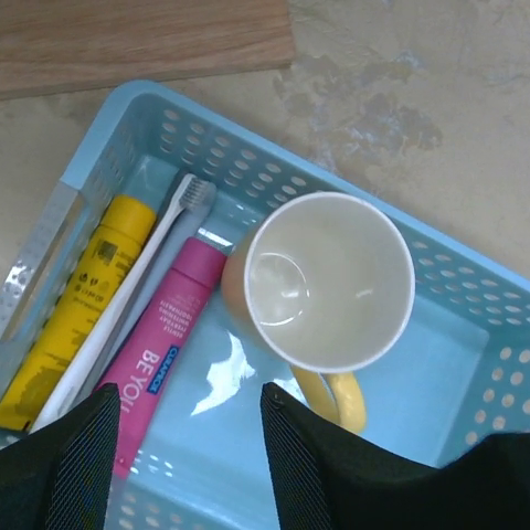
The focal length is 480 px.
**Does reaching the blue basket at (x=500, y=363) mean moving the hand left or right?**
Right.

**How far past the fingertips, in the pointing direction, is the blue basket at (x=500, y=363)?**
101 mm.

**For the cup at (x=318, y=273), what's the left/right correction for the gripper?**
70 mm to the right.

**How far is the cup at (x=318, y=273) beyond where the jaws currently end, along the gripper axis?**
110 mm.

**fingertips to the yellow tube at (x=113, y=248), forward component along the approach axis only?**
129 mm.

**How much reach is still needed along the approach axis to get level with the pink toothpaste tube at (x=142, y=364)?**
87 mm.

